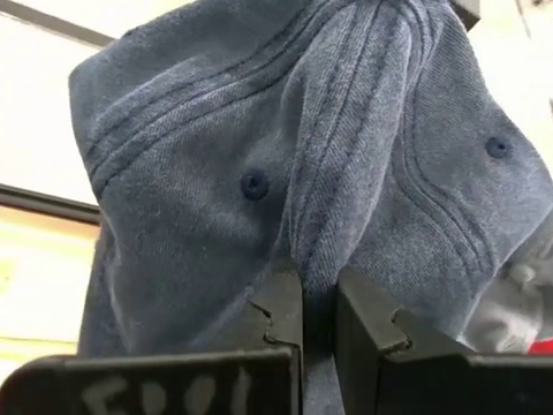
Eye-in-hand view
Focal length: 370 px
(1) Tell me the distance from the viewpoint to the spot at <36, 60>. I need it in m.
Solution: Depth: 1.472 metres.
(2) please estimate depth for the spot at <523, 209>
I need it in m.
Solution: 0.123 metres or so.
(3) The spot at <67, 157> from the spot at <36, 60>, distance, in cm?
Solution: Approximately 43.6 centimetres.
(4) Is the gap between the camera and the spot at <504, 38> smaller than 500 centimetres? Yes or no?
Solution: Yes
